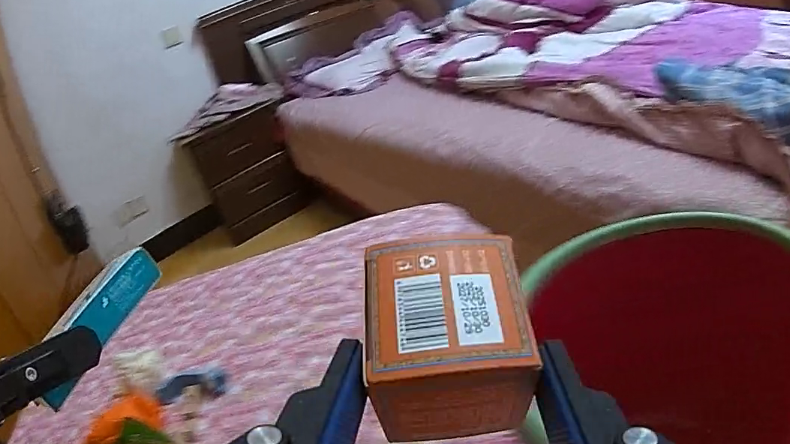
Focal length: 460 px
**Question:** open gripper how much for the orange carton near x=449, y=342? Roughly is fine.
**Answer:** ~42 mm

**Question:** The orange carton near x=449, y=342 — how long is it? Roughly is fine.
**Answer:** ~59 mm

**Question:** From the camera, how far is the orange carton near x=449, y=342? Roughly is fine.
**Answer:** ~112 mm

